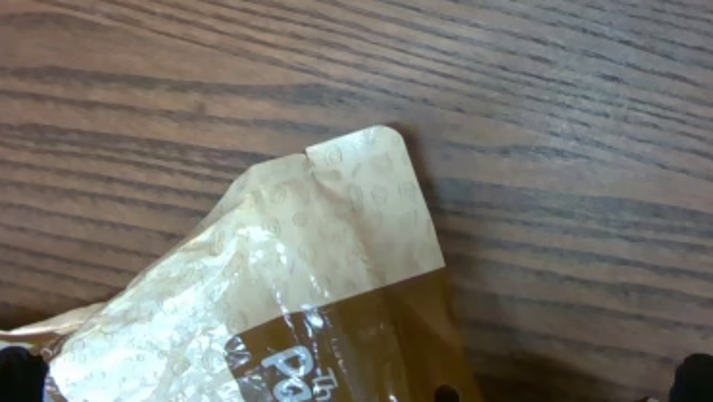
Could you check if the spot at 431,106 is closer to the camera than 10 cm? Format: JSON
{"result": false}
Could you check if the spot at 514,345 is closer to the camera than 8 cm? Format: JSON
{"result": false}
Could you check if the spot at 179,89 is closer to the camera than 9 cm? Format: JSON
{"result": false}
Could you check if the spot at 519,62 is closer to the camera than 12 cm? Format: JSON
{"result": false}
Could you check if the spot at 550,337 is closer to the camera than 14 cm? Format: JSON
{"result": false}
